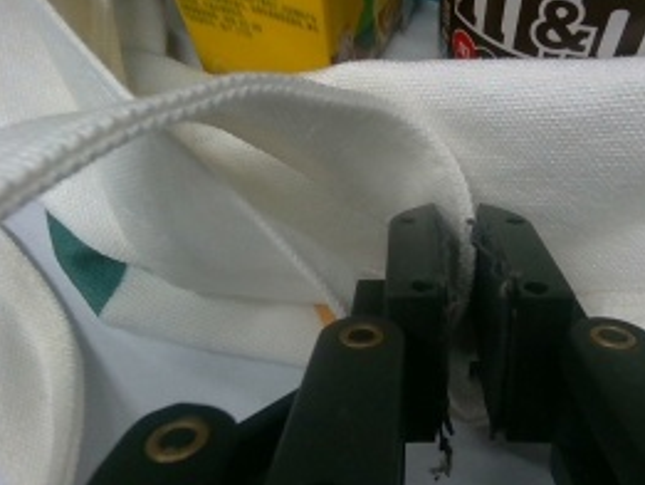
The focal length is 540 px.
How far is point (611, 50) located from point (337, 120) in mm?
58

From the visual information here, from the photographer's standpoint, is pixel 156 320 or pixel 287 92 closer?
pixel 287 92

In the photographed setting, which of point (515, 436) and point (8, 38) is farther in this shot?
point (8, 38)

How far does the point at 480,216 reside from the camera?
0.09 meters

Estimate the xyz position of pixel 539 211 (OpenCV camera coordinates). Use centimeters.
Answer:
(3.7, -0.5, 8.8)

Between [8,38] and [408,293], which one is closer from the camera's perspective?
[408,293]

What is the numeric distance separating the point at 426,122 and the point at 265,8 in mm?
62

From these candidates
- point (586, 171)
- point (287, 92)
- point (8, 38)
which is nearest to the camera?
point (287, 92)

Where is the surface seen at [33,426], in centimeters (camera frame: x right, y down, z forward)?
(-5.8, 3.7, 11.9)

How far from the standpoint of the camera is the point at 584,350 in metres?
0.06

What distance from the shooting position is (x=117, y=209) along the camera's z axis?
11.0 centimetres

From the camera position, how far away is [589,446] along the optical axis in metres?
0.06

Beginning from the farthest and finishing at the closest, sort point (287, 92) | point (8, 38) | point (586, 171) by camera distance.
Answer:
point (8, 38) > point (586, 171) > point (287, 92)

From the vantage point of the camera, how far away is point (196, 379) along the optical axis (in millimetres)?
121

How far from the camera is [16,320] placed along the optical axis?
130 millimetres

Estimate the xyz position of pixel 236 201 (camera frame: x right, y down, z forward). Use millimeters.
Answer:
(-15, -7, 98)

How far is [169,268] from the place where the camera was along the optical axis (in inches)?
4.61

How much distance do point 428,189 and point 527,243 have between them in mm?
20

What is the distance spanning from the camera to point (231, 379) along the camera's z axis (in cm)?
11.9

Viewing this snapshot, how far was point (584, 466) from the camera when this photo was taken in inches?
2.46

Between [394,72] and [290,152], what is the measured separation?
0.067 feet

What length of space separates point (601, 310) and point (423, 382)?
0.131 feet

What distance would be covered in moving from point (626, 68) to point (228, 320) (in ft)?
0.31
